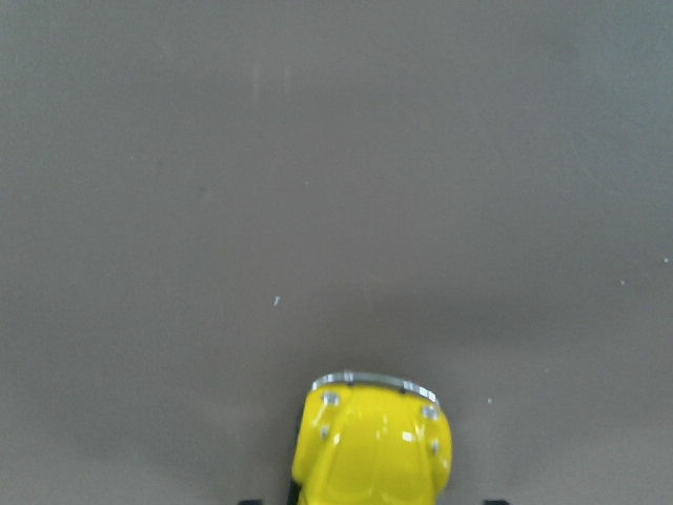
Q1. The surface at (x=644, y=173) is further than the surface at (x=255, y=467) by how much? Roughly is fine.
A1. It's 37 mm farther away.

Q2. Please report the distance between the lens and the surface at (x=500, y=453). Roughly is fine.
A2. The surface at (x=500, y=453) sits about 176 mm away.

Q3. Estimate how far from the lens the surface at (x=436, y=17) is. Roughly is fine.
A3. Roughly 206 mm.

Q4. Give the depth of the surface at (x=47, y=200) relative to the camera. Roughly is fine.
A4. 173 mm or so.

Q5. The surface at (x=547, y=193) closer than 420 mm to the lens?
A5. yes

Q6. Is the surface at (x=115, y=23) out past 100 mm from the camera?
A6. yes

